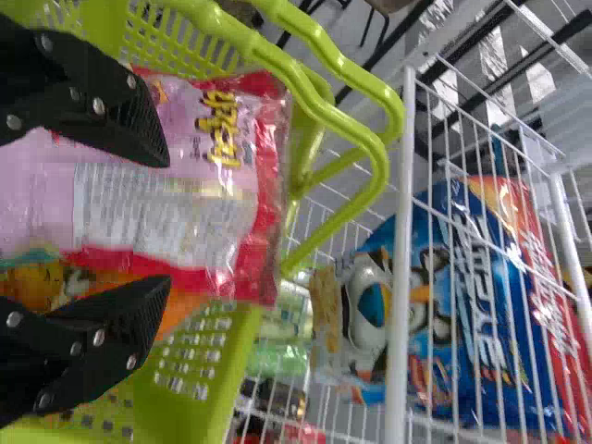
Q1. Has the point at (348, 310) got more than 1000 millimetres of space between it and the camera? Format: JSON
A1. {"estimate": false}

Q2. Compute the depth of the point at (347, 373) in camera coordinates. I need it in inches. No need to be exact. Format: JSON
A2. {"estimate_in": 17}

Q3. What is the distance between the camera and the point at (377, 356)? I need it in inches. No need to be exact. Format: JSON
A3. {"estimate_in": 16}

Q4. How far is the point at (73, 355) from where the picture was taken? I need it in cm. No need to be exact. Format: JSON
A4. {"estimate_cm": 11}

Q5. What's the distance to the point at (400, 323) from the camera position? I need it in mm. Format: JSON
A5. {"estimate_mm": 236}

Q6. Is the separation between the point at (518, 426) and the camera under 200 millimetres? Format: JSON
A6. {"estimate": false}

